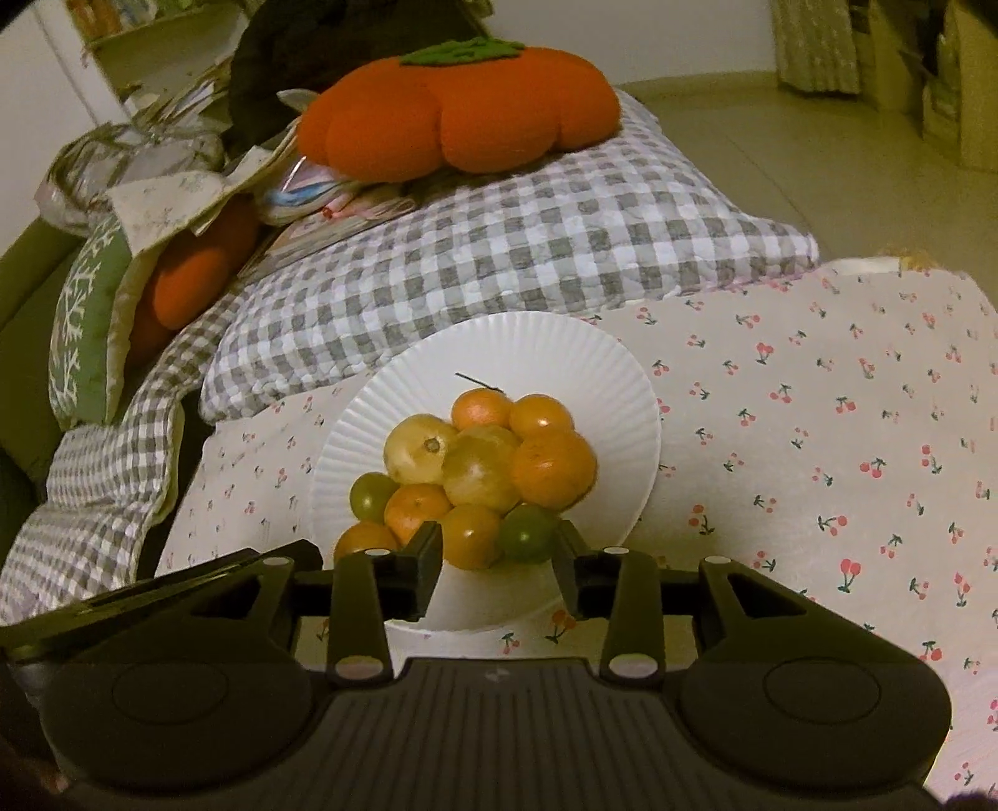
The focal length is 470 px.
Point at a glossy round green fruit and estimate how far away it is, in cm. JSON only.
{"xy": [528, 528], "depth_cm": 20.1}
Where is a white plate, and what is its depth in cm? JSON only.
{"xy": [521, 353], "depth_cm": 29.8}
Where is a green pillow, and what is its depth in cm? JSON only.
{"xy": [105, 330], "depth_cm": 41.1}
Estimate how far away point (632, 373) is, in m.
0.243
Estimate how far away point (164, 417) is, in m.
0.401
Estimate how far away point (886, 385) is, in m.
0.216
